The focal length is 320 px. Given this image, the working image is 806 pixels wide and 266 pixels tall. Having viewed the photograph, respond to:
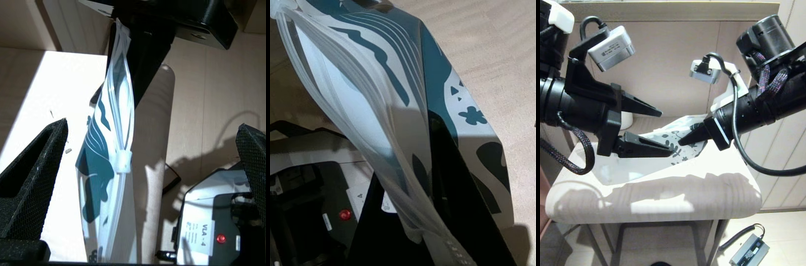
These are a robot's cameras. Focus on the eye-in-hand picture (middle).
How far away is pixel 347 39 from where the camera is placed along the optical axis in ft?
0.255

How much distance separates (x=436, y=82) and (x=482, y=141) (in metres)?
0.029

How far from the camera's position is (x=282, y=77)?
3.768 feet

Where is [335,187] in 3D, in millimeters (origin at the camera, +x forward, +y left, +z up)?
(785, 166, -134)

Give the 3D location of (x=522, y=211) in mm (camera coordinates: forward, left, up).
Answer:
(231, -86, -56)

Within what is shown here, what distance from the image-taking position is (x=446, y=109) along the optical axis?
121 millimetres

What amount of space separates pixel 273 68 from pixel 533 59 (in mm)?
1100

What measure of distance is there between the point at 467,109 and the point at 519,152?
131 mm

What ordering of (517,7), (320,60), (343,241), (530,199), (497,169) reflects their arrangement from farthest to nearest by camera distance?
1. (343,241)
2. (517,7)
3. (530,199)
4. (497,169)
5. (320,60)

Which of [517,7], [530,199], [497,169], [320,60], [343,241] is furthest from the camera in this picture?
[343,241]

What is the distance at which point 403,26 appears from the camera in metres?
0.103

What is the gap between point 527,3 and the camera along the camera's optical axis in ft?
0.831

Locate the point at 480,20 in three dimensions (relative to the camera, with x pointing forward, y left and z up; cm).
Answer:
(25.7, -6.2, 9.1)

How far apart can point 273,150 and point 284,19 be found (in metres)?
0.809

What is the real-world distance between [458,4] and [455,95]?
0.544 feet

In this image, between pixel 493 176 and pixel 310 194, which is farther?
pixel 310 194

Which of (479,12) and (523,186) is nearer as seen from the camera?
(523,186)

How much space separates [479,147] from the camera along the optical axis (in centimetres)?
11.4

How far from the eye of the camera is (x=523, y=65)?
247 mm

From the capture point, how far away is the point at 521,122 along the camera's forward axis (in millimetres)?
240

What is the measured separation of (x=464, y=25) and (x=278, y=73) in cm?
103.8

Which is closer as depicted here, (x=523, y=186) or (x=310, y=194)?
(x=523, y=186)

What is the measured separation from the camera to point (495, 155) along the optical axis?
0.377ft
